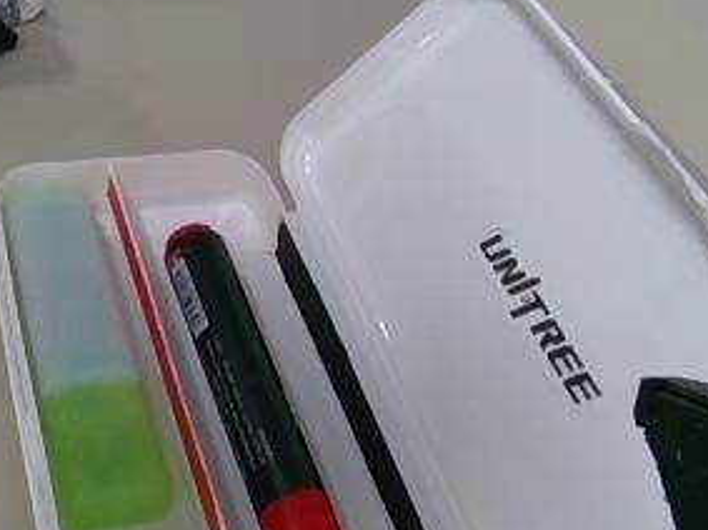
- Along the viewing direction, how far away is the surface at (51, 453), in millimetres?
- 227 mm.
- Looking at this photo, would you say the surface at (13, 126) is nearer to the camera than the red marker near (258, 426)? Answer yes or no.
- No.
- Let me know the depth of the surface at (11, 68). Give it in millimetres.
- 341 mm.
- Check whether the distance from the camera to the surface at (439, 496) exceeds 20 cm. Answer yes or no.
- Yes.
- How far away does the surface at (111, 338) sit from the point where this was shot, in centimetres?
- 25.3 cm.
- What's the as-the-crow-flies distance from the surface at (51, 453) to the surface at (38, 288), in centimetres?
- 5.2 cm.
